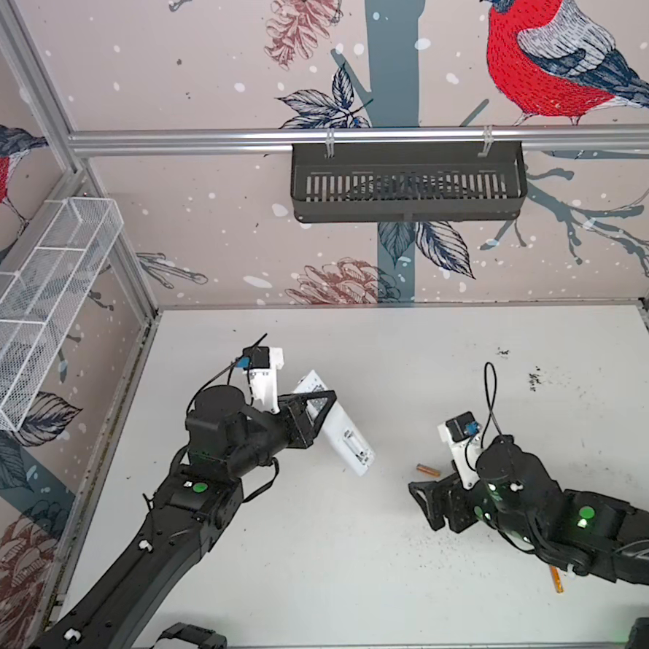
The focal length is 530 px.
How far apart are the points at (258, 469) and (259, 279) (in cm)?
65.6
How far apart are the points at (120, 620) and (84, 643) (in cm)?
3.2
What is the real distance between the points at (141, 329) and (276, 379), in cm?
72.7
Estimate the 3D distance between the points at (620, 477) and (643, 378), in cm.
25.6
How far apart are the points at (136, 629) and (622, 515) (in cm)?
49.1
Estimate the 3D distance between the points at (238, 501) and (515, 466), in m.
0.325
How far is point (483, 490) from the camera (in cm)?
67.0
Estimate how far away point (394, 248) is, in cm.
119.2
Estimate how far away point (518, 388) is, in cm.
109.4
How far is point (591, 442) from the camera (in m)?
1.014
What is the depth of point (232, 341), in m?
1.214
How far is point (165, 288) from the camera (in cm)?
127.0
